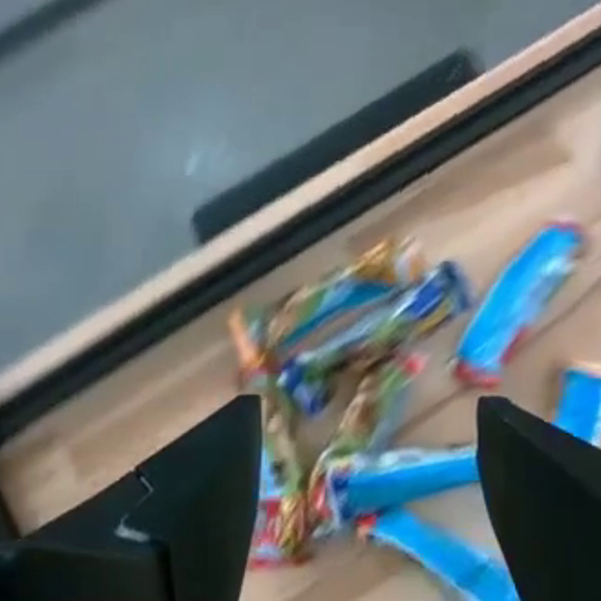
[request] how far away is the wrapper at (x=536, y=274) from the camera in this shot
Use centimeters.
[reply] 37.5 centimeters
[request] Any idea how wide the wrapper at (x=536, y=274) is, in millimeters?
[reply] 33 millimeters
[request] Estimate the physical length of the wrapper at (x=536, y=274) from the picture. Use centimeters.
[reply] 12.5 centimeters
